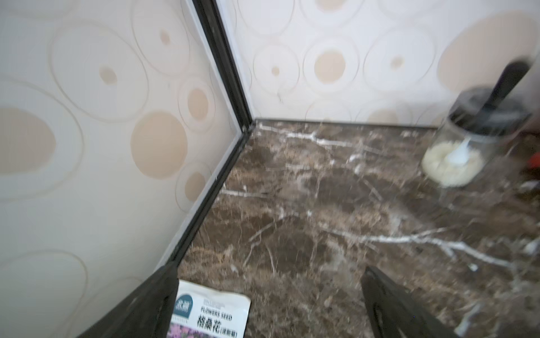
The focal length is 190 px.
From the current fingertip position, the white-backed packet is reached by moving three inches to the left, six inches down and three inches forward.
